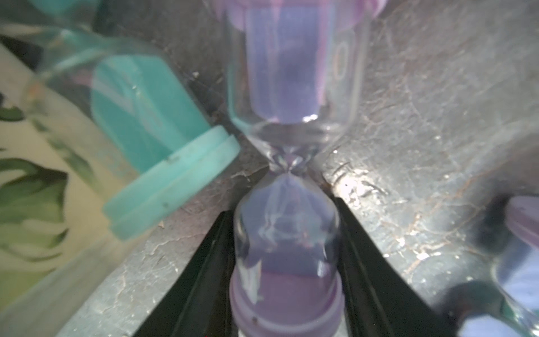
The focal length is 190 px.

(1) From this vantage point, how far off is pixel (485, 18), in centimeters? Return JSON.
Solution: {"result_cm": 8.4}
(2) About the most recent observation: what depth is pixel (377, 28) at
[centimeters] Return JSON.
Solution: {"result_cm": 8.2}
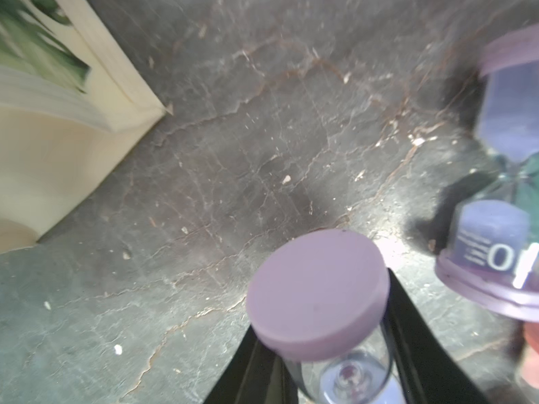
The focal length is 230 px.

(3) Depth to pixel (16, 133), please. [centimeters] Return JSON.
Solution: {"result_cm": 10.2}
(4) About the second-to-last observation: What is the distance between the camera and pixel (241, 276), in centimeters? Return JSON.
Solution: {"result_cm": 7.6}
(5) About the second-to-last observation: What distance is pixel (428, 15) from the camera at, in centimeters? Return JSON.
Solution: {"result_cm": 8.3}
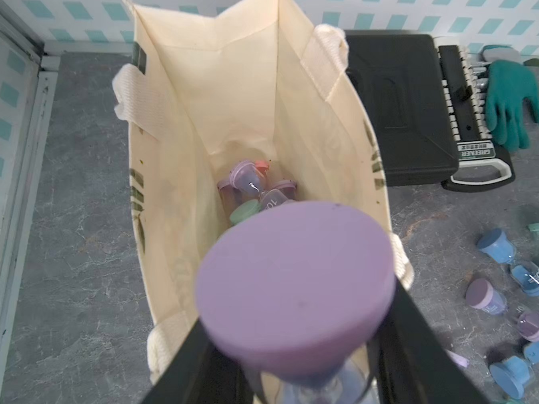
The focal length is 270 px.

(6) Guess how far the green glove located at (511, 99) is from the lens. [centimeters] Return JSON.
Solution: {"result_cm": 44.0}
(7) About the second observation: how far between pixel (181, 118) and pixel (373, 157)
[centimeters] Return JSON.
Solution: {"result_cm": 10.6}
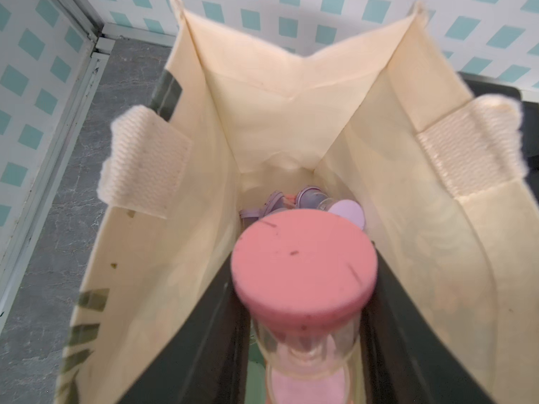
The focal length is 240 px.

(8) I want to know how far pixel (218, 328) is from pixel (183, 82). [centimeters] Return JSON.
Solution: {"result_cm": 11.1}
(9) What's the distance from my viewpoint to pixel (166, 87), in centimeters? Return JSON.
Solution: {"result_cm": 11.5}
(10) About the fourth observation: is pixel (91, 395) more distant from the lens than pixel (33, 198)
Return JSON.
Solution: {"result": false}
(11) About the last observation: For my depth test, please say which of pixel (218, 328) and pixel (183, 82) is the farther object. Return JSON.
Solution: {"result": "pixel (183, 82)"}
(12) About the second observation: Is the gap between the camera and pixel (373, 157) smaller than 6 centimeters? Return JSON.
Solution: {"result": false}
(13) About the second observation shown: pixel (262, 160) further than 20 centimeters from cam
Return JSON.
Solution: {"result": false}
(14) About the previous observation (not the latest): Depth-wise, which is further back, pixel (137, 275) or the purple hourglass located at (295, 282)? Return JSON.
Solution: {"result": "pixel (137, 275)"}
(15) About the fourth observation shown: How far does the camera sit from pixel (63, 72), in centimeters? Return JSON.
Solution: {"result_cm": 41.2}
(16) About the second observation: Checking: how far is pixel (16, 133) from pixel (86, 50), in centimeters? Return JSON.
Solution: {"result_cm": 4.8}
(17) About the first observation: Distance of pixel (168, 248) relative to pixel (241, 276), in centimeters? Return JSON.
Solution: {"result_cm": 4.1}
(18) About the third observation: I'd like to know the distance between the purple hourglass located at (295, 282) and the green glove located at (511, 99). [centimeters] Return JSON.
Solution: {"result_cm": 59.5}
